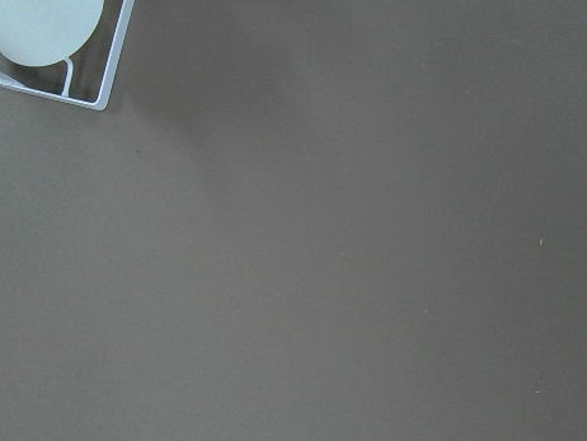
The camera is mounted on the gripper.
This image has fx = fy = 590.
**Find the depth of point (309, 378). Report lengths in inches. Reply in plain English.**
It's 15.9 inches away.

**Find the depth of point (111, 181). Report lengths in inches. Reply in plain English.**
It's 16.6 inches away.

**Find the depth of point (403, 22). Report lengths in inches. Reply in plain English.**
It's 16.5 inches away.

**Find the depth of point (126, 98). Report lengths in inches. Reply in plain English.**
It's 16.8 inches away.

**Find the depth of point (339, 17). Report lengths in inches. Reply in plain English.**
It's 16.6 inches away.

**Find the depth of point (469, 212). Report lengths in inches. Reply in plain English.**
It's 16.0 inches away.

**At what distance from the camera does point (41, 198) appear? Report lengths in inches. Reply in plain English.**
Close to 16.7 inches.

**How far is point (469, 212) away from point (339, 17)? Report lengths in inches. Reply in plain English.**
Looks like 6.4 inches.

